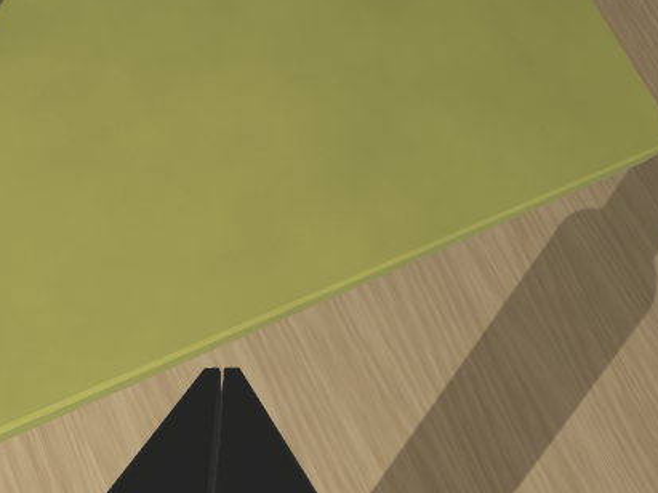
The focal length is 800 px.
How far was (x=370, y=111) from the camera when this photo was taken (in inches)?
14.22

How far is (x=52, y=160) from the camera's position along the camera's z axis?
0.300 metres

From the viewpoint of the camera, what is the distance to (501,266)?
44.33 inches

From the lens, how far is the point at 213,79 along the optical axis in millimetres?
337

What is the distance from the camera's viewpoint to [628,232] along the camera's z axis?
123.0 cm

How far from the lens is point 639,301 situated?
1193mm

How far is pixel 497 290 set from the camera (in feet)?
3.641

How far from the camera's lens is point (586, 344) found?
44.62 inches

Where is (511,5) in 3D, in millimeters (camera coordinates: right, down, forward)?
(94, -125, 416)

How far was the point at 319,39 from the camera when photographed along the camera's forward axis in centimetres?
36.4
